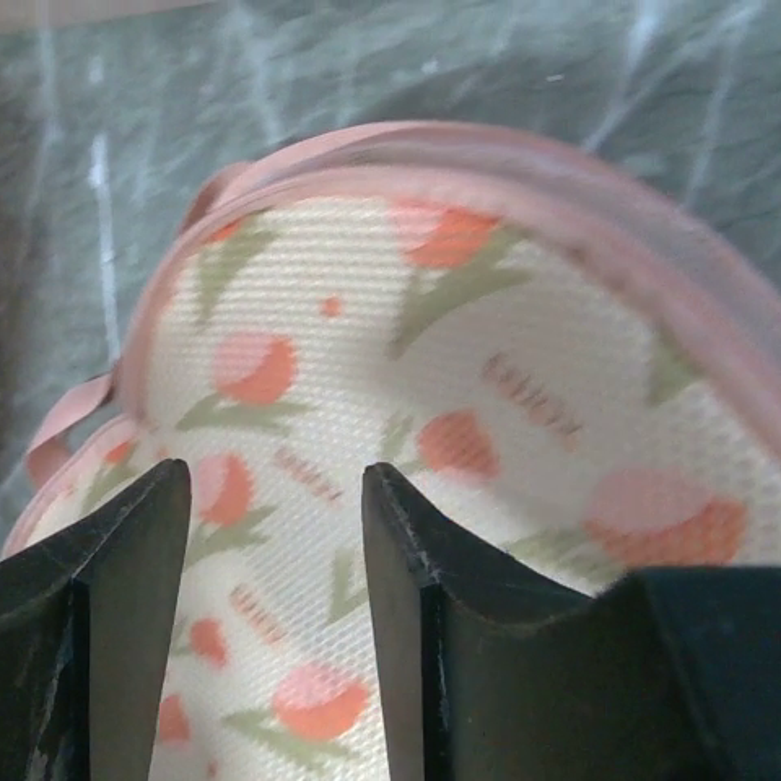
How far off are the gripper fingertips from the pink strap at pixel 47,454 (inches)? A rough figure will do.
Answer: 7
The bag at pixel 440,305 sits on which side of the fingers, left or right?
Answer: right
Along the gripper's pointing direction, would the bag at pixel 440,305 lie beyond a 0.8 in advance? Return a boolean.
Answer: true
